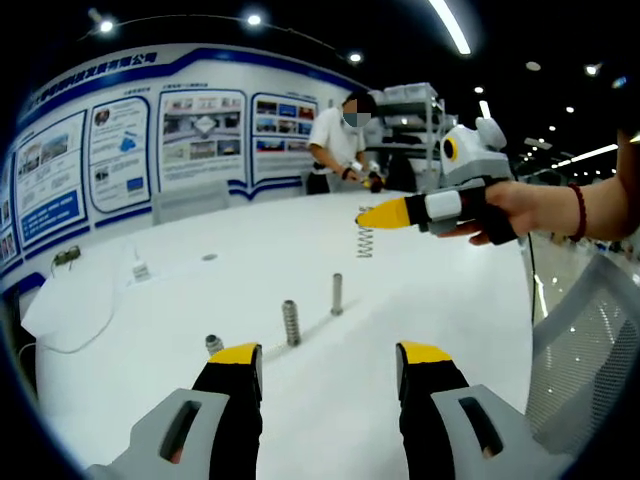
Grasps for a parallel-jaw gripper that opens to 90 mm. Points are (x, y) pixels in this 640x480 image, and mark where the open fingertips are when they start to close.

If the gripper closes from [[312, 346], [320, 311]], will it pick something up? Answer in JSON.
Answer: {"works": false, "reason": "misses"}

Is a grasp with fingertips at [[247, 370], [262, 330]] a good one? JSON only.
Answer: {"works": false, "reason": "misses"}

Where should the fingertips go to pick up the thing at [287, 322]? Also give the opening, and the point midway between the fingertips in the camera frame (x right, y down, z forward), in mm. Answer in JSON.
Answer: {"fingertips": [[276, 322], [308, 326]], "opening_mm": 37, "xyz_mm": [-36, 86, 217]}

